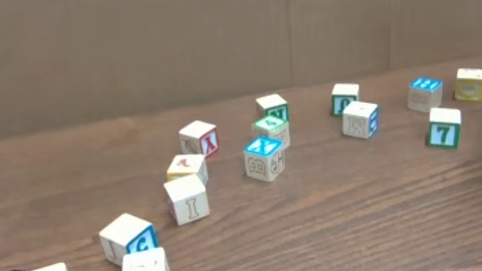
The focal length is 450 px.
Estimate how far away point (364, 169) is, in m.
0.44
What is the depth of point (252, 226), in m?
0.38
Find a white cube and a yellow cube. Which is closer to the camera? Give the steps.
White cube: at (188, 195), depth ≈ 38.4 cm
Yellow cube: at (470, 77), depth ≈ 53.8 cm
Comparison: 38.4 < 53.8
Closer to the camera: white cube
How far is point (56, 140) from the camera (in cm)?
57.5
